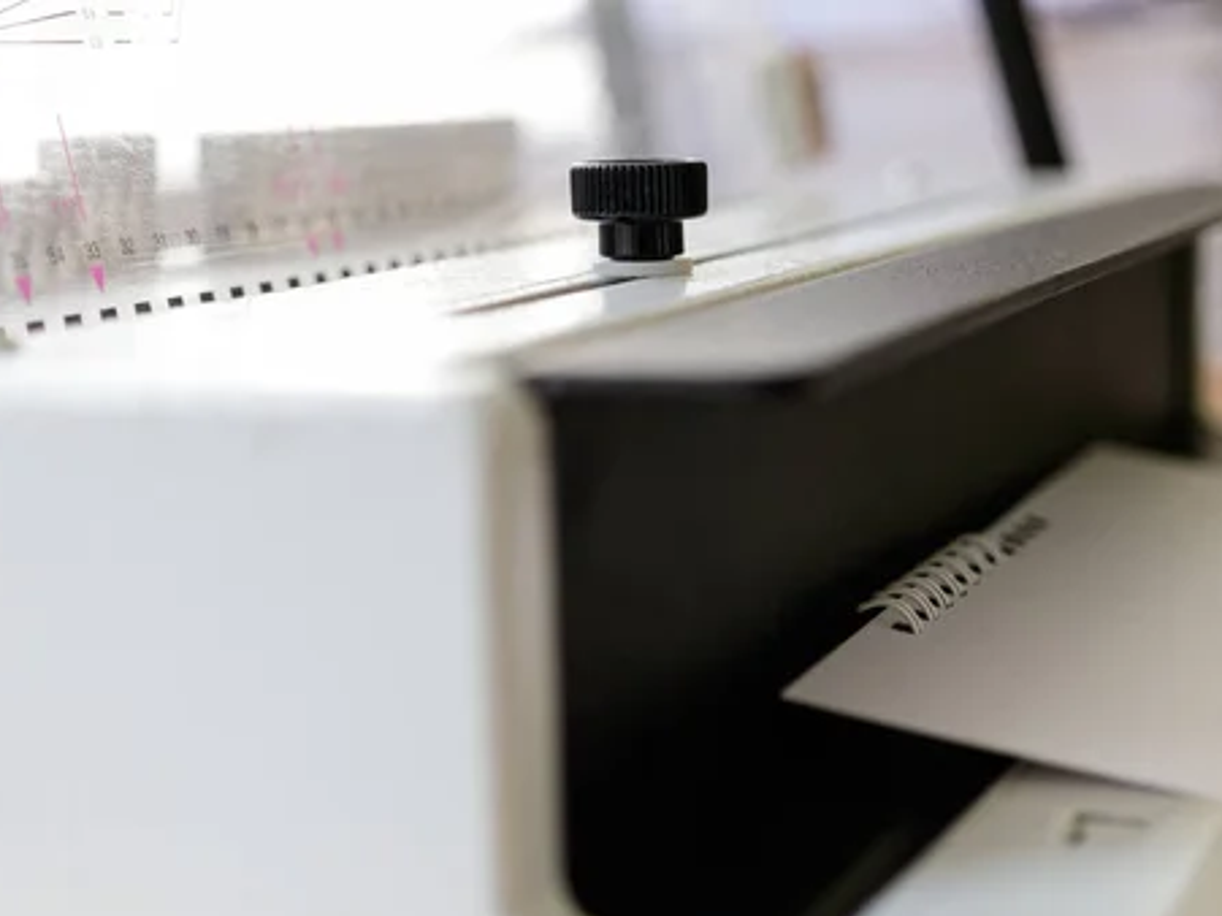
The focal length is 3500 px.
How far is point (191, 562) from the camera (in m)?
0.508
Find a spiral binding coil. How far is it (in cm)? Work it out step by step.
Pixel: (936, 584)
Opposite edges: (860, 611), (995, 546)
Apparent size = √((995 − 860)² + (611 − 546)²) = 150 px
Actual size ≈ 2.7 cm
Depth = focal length × actual size ÷ apparent size = 3500 × 2.7 ÷ 150 = 63.0 cm
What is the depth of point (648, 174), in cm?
61.6
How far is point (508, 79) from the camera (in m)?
0.817
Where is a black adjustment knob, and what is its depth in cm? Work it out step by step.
Pixel: (640, 204)
Opposite edges: (570, 204), (708, 201)
Apparent size = √((708 − 570)² + (204 − 201)²) = 138 px
Actual size ≈ 2.4 cm
Depth = focal length × actual size ÷ apparent size = 3500 × 2.4 ÷ 138 = 60.9 cm
